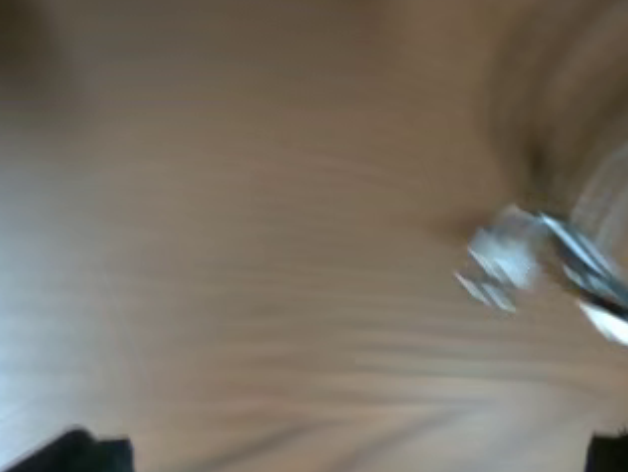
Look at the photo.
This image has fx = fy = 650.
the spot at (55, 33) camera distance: 0.14 meters.
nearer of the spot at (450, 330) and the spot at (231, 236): The spot at (231, 236).
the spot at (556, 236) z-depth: 0.27 meters.
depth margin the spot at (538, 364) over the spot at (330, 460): 0.06 meters.
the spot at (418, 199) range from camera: 0.21 meters.
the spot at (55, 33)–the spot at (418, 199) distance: 0.12 meters.
